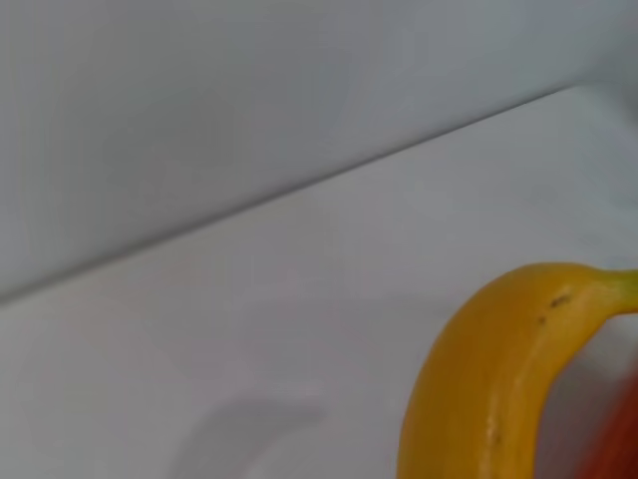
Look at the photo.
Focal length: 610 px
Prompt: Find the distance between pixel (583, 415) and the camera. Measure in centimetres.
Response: 48.2 cm

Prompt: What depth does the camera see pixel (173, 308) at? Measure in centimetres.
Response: 50.1 cm

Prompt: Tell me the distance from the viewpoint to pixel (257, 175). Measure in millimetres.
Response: 544 mm

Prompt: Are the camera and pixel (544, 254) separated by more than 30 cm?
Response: Yes

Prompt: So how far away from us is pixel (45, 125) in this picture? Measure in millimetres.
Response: 391 mm

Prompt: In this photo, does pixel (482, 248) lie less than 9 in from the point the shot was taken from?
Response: No

